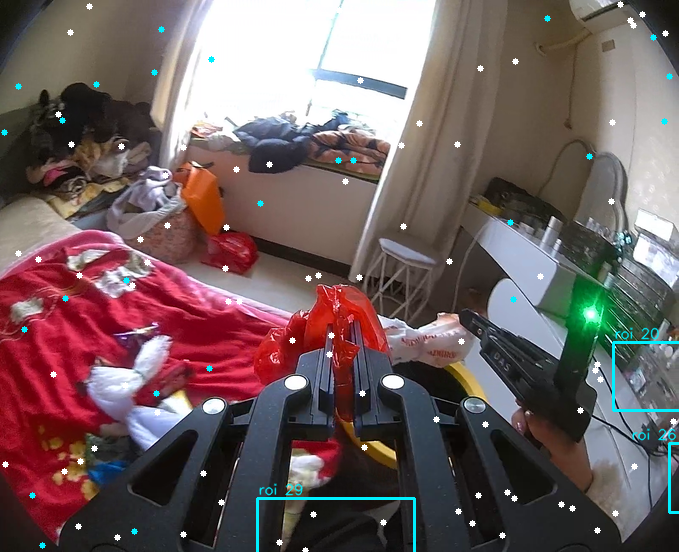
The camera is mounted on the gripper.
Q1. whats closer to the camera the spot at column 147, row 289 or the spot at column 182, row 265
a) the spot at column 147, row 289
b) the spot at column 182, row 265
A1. a) the spot at column 147, row 289

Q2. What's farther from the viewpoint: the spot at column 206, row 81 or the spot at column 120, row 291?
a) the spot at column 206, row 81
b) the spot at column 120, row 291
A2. a) the spot at column 206, row 81

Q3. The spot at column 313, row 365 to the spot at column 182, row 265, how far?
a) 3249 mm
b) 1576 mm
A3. b) 1576 mm

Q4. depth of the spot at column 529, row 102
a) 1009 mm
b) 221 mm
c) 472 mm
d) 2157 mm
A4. a) 1009 mm

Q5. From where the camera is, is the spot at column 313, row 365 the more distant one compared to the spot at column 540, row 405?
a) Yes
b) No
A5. b) No

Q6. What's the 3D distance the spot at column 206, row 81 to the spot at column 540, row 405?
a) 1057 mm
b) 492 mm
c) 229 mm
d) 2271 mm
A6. d) 2271 mm

